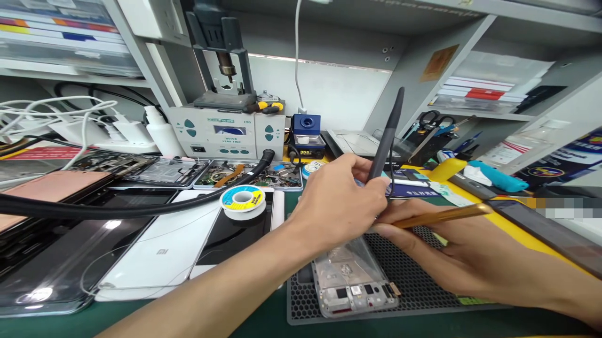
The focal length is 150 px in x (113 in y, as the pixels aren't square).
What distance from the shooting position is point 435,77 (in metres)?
0.30

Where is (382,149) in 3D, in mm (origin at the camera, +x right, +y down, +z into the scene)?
(93, -29, 166)

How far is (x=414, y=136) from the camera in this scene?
0.35 meters

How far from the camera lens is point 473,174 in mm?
354

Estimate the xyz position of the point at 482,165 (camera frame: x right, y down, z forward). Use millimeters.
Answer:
(446, -10, 365)

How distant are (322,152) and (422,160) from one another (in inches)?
10.91

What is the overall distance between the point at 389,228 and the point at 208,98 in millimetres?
345

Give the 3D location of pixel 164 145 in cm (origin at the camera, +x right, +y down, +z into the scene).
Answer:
(-25.4, -6.0, 28.4)

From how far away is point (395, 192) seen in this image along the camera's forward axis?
0.954 ft

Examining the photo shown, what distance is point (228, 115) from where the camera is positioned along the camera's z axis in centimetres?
24.8

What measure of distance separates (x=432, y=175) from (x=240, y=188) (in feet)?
1.38

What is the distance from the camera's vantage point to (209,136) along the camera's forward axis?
0.878ft

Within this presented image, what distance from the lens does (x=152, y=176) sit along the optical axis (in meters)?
0.25

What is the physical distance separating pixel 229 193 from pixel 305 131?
27.3cm

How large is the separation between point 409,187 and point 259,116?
13.33 inches

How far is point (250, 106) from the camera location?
26.0cm

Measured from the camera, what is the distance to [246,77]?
10.31 inches
